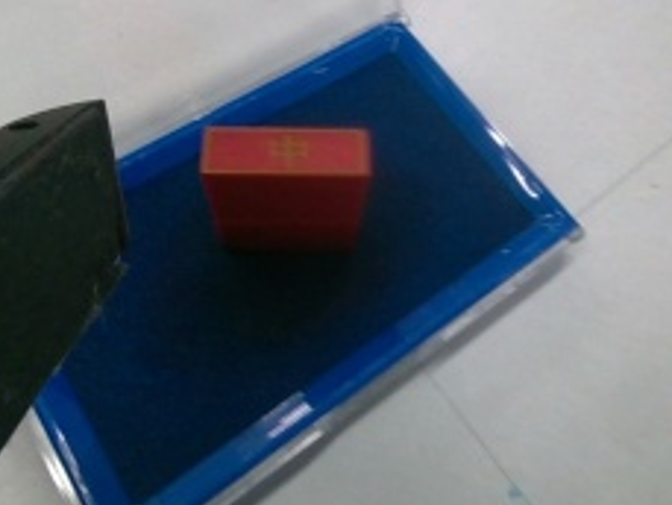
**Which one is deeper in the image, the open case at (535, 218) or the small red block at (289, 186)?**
The open case

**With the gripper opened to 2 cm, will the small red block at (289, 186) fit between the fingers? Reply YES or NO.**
NO

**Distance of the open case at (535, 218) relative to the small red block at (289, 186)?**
About 7.2 cm

